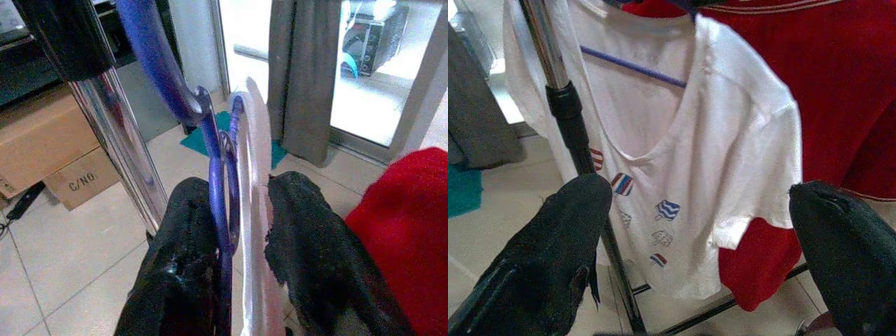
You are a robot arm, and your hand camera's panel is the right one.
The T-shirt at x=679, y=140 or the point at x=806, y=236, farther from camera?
the T-shirt at x=679, y=140
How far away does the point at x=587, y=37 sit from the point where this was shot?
The depth is 32.9 centimeters.
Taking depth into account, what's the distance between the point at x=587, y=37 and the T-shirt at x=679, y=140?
About 16.1 centimeters apart.
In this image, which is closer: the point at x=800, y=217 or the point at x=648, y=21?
Going with the point at x=800, y=217.
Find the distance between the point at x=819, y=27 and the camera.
That's 28.5 centimeters.
